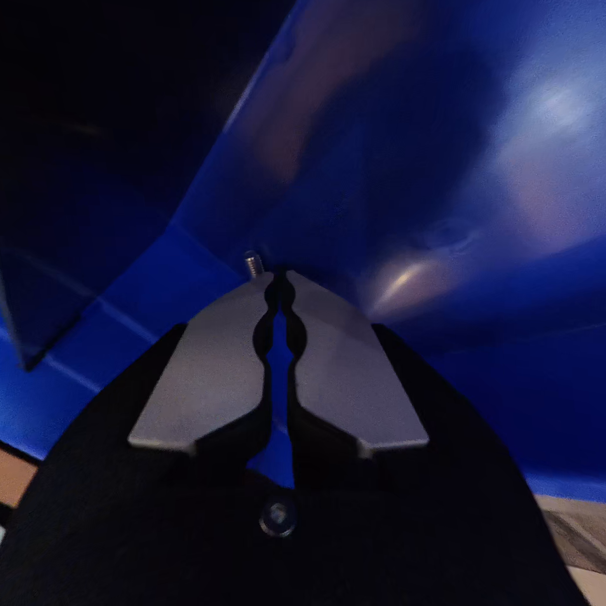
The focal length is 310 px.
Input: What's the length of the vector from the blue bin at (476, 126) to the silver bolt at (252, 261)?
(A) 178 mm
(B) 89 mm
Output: B
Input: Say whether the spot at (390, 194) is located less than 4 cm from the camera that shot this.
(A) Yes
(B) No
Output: B
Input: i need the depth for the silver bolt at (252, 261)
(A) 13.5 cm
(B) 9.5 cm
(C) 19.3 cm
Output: A
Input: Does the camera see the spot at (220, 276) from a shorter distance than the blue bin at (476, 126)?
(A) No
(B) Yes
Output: A
